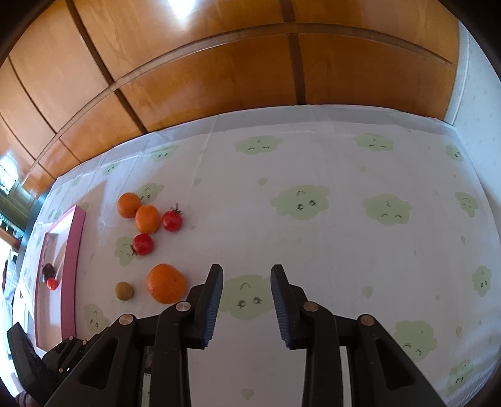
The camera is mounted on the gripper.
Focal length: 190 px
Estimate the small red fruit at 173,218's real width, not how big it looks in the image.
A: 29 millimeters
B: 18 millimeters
A: 29 millimeters
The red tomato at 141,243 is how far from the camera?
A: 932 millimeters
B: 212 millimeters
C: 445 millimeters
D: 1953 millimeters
B: 212 millimeters
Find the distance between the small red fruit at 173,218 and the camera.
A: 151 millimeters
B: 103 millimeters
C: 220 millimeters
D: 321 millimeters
C: 220 millimeters
